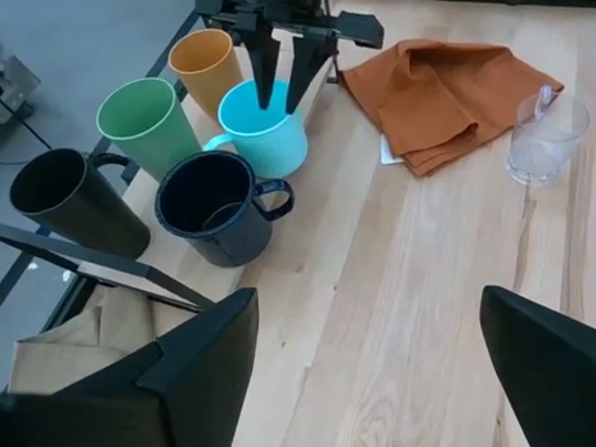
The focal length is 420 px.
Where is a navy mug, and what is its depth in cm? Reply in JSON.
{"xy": [216, 209], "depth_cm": 48.0}
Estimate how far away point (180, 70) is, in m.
0.499
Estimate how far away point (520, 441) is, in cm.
38.1
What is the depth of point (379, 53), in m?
0.663
